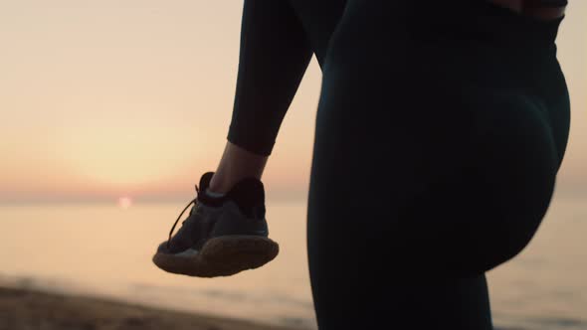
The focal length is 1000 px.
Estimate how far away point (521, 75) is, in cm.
90.7
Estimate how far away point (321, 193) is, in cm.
87.9
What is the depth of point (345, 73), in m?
0.881
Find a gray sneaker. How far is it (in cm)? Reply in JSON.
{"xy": [220, 234], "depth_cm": 133.9}
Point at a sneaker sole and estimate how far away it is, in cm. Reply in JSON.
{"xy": [221, 256], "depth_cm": 130.1}
